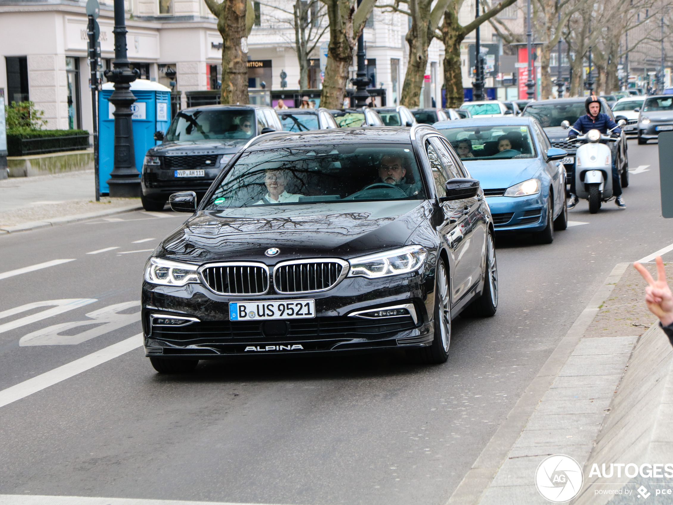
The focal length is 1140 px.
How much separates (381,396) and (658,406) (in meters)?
2.15

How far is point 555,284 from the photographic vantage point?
10.5 m

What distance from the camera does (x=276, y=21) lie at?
76184 mm

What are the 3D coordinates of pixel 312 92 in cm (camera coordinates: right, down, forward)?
(-93, -618, 4381)

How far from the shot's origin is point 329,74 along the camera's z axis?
34500mm

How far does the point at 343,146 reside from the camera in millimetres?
8148

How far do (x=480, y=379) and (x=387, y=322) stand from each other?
26.3 inches

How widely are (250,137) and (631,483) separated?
17.8 metres

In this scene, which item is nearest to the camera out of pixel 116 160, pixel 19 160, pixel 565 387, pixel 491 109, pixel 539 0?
pixel 565 387

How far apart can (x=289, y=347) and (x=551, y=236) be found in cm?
784

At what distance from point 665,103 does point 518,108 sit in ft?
18.4

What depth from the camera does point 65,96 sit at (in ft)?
126

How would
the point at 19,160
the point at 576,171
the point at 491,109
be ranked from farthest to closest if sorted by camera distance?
1. the point at 491,109
2. the point at 19,160
3. the point at 576,171

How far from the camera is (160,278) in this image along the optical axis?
681 cm

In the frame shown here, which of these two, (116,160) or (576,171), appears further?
(116,160)

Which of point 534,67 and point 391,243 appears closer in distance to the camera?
point 391,243

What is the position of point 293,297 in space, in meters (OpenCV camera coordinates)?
(-0.25, 0.26, 6.55)

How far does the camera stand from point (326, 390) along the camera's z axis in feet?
21.8

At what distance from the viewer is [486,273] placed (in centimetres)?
888

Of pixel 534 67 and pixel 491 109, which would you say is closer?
pixel 491 109

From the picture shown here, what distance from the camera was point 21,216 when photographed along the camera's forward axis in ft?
62.4

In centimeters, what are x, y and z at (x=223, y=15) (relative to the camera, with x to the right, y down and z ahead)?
(-267, -557, 2672)

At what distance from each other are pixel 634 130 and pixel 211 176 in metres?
33.0
